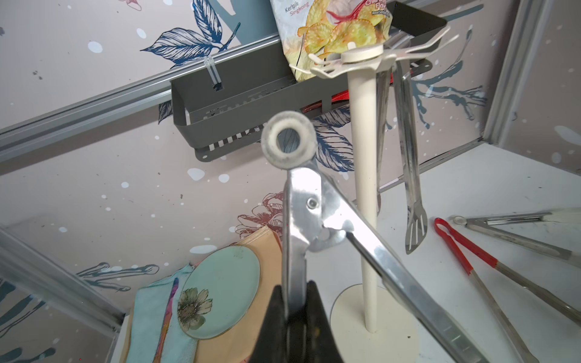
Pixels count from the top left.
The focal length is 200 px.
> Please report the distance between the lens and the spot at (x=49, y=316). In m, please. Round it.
The camera is 0.42 m from the spot at (x=49, y=316).
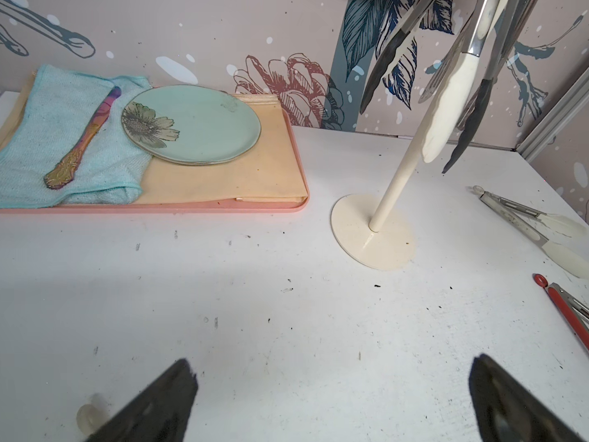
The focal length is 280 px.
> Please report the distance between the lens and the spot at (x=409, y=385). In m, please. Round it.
The camera is 0.29 m from the spot at (x=409, y=385).
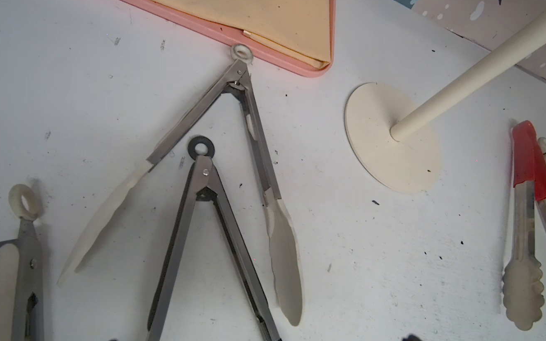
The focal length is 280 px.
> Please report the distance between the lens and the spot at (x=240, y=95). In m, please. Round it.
The camera is 0.28 m from the spot at (x=240, y=95).
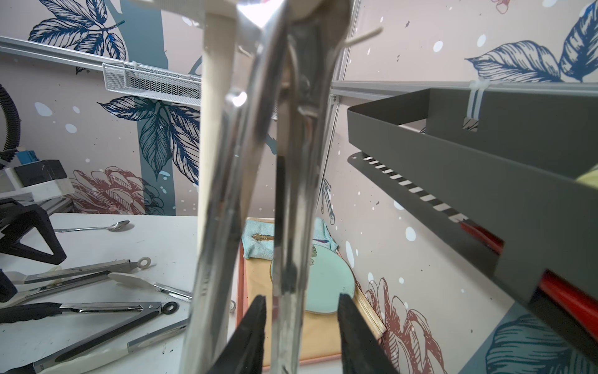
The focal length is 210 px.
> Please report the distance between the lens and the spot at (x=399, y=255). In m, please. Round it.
The camera is 0.40 m from the spot at (x=399, y=255).
